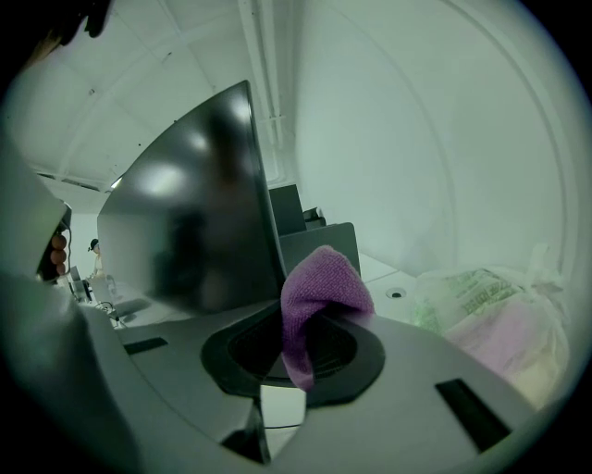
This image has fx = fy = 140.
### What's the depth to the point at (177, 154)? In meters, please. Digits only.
0.120

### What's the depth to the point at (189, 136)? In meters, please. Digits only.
0.116

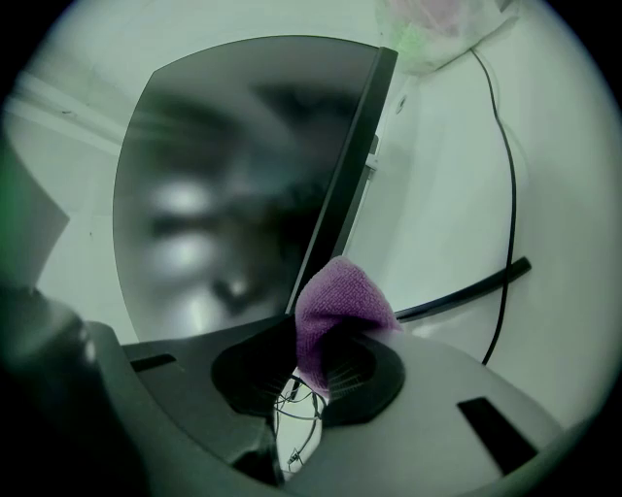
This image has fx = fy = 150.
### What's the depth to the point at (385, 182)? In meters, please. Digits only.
0.358

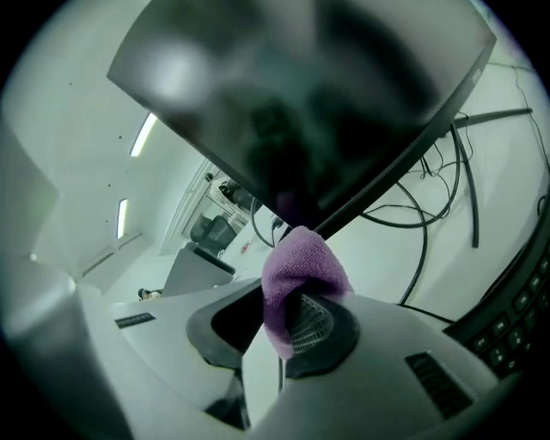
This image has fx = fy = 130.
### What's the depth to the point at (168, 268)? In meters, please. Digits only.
3.578

